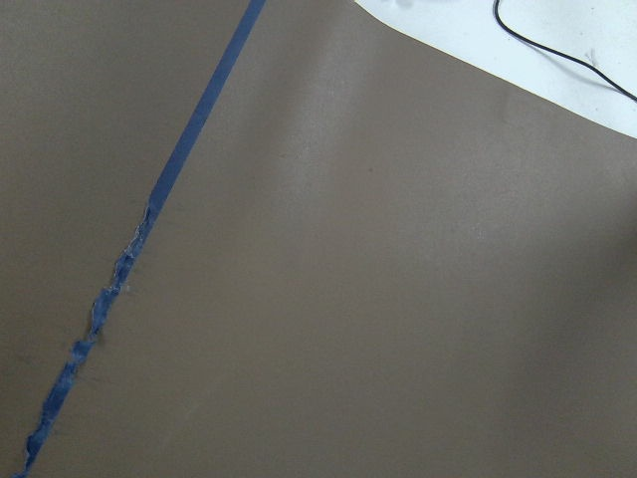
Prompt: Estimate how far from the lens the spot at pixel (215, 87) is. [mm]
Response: It's about 319 mm away.

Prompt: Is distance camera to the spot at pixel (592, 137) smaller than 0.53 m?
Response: Yep

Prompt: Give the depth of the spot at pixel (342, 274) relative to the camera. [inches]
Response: Estimated at 12.0 in.

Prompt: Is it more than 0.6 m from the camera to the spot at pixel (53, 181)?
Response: Nope

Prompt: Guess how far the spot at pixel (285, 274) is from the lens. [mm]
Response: 298 mm from the camera.

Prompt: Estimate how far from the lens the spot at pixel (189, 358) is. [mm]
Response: It's roughly 275 mm from the lens.

